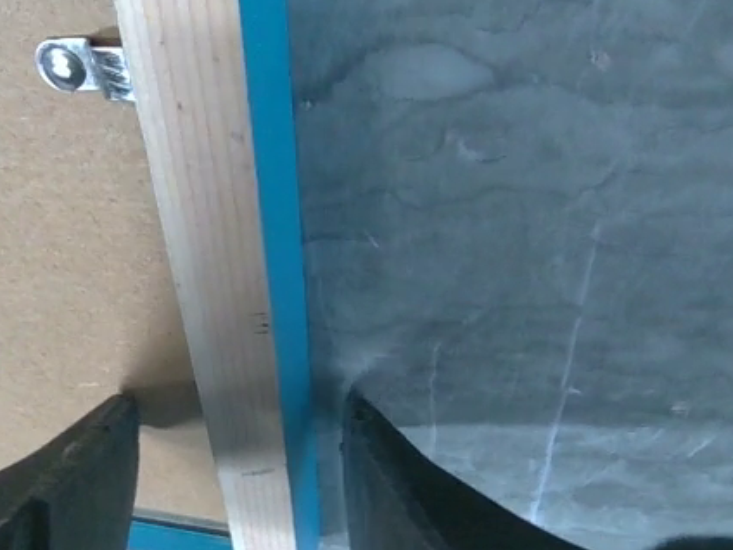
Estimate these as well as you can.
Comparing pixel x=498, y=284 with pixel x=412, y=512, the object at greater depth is pixel x=498, y=284.
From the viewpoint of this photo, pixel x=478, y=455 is 155 mm away.
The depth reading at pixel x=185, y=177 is 109 mm.
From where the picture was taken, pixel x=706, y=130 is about 104 mm away.
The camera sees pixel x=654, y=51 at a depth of 98 mm.
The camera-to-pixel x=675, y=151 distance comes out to 106 mm.
